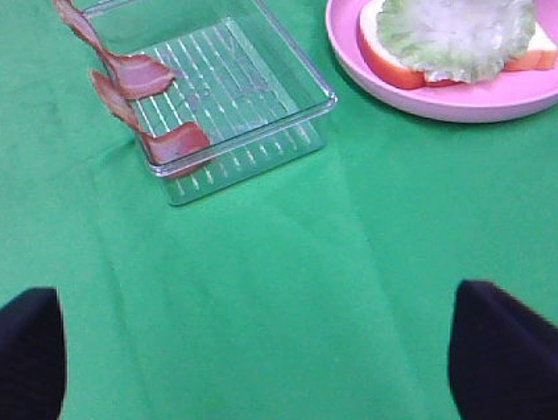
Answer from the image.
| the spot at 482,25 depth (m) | 0.492 |
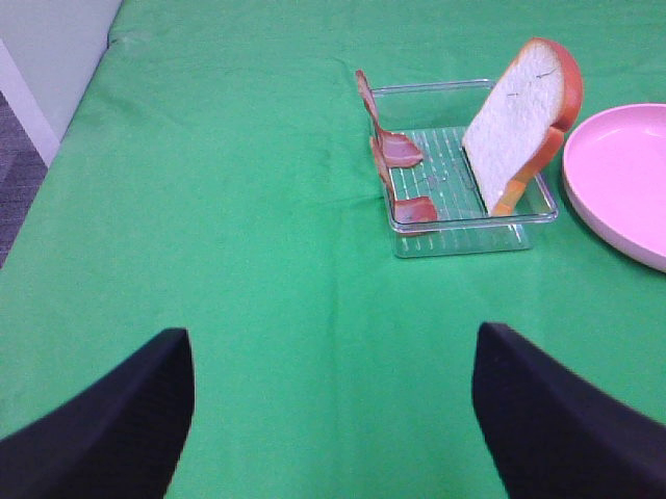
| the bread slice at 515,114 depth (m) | 0.442 |
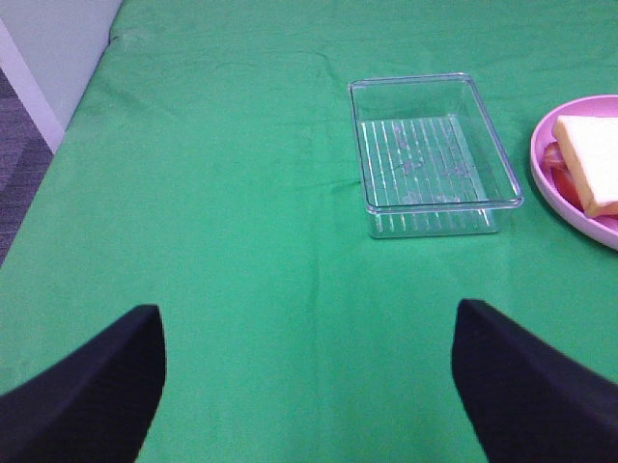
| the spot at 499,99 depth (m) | 0.568 |
